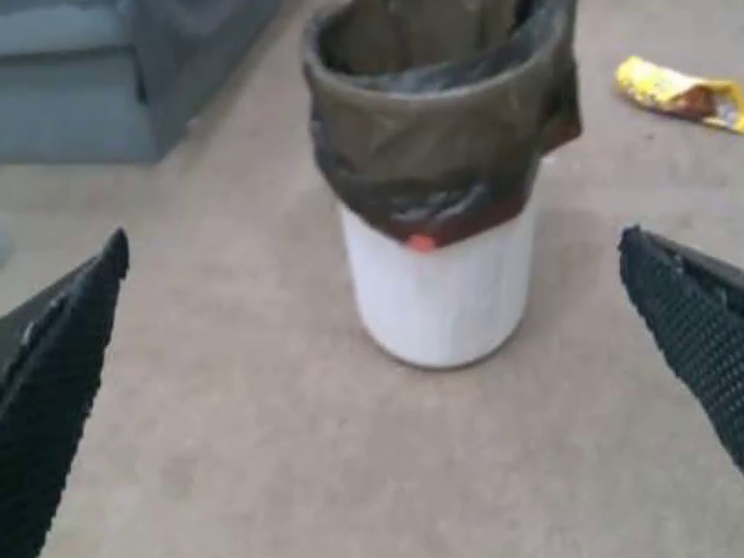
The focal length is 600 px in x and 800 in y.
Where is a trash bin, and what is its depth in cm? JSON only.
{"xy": [441, 70], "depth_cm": 50.6}
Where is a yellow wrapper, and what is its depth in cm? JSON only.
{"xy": [714, 103], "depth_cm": 87.9}
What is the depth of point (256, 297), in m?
0.778
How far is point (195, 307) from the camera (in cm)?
78.4
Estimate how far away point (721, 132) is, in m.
0.857
